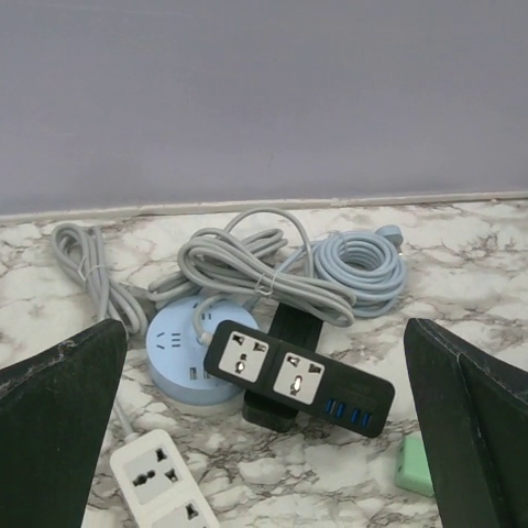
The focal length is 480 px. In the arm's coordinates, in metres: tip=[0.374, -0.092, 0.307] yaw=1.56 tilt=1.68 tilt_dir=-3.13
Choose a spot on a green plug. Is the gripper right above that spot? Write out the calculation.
Green plug: pixel (414, 479)
Where the gripper would land: below the image
Offset right in the image ≈ 0.155 m
Offset up in the image ≈ 0.072 m
Image right, in the arm's axes = (cos(yaw), sin(yaw)) = (cos(1.56), sin(1.56)) = (0.011, 1.000)
Image up, in the arm's axes = (-sin(yaw), cos(yaw)) = (-1.000, 0.011)
Move = offset right · image right + offset up · image up = 0.155 · (0.011, 1.000) + 0.072 · (-1.000, 0.011) = (-0.070, 0.156) m
New position = tip + move = (0.374, -0.092) + (-0.070, 0.156) = (0.304, 0.064) m
Length of the move = √((-0.070)² + 0.156²) = 0.171 m
Lined up (within 0.02 m)? 0.171 ≥ 0.02, so no
